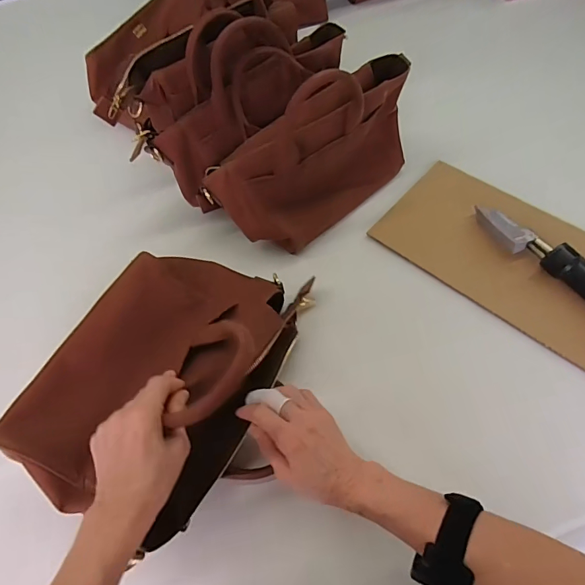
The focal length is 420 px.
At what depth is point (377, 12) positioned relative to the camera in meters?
0.947

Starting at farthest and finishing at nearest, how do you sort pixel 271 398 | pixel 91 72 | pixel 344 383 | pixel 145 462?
pixel 91 72
pixel 344 383
pixel 271 398
pixel 145 462

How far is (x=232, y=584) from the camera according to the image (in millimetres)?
429

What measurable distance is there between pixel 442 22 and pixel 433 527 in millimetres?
1008

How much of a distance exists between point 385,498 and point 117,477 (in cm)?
21.4

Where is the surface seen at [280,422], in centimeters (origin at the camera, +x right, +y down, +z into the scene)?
(-1.0, 11.8, 38.3)

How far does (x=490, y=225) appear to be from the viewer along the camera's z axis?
0.571m

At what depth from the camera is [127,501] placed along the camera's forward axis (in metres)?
0.308

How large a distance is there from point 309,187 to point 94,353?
0.331 m

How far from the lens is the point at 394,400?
49.2 cm

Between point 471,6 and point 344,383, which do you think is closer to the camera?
point 344,383

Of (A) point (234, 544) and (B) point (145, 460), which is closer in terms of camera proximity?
(B) point (145, 460)

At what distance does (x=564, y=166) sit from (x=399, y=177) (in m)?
0.267

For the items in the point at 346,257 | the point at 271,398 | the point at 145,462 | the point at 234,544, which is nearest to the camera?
the point at 145,462

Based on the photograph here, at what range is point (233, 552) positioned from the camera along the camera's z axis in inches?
17.36

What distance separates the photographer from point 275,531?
45.5 cm

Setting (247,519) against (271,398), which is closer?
(271,398)

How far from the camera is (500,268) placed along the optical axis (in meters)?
0.569

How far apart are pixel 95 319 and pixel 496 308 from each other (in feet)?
1.624

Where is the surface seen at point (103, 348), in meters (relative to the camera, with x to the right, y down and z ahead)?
(-0.193, 0.058, 0.432)

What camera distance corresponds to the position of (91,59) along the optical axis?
0.750 m

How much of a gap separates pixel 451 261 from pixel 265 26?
0.397 m

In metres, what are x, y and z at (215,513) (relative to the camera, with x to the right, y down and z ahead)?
(-0.082, 0.236, 0.451)
